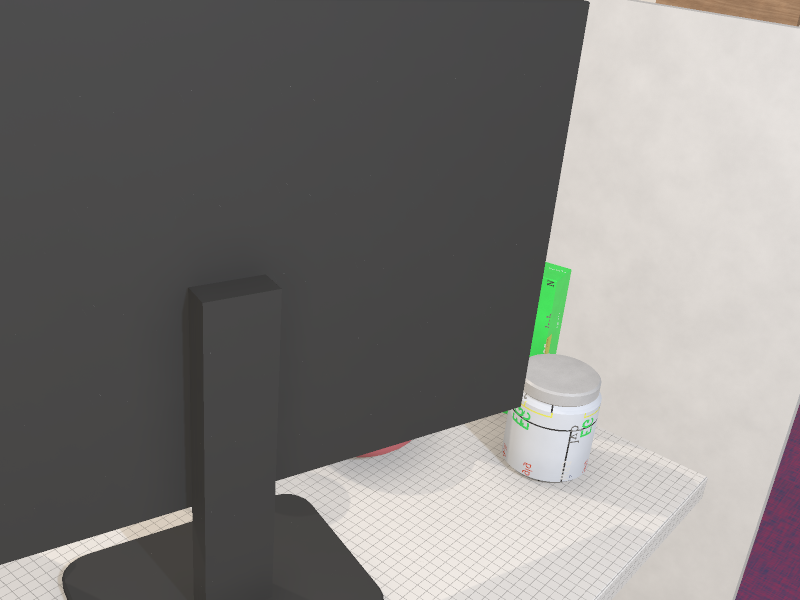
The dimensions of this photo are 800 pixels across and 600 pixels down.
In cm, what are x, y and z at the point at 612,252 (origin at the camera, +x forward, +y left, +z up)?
(123.6, -29.6, 6.6)

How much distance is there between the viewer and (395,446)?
0.866 m

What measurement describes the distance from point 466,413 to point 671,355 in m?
0.543

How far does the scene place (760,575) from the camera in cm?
183.7

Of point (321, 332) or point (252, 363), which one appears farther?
point (321, 332)

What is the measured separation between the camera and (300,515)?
793mm

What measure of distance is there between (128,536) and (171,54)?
0.441 m

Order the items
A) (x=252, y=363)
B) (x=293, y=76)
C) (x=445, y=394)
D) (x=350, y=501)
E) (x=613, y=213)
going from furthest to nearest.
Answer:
(x=613, y=213), (x=350, y=501), (x=445, y=394), (x=252, y=363), (x=293, y=76)

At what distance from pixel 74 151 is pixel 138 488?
24.7cm

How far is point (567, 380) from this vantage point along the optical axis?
863 mm

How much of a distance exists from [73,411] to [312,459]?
7.92 inches

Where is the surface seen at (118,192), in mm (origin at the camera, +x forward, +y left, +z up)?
(526, 167, 64)

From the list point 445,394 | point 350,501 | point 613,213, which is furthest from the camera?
point 613,213

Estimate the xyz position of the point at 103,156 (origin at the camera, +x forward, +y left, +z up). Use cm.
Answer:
(51.2, 17.1, 8.3)

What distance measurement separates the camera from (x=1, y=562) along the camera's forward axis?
1.919ft

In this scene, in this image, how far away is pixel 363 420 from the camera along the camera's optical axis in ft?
2.347

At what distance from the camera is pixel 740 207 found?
110.3 cm

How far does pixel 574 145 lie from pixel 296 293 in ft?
2.325

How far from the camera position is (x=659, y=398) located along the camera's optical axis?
1254 millimetres

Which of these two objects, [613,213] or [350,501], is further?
[613,213]

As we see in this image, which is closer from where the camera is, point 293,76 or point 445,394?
point 293,76

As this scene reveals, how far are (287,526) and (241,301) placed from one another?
0.286 m

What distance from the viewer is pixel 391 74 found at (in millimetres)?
596
